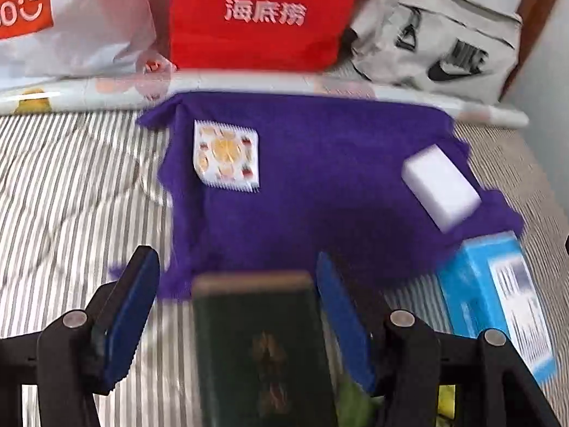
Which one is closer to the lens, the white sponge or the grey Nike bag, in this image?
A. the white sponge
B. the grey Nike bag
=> A
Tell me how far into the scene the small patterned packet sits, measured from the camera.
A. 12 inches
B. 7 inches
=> A
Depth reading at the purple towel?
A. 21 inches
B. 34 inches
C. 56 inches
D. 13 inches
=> D
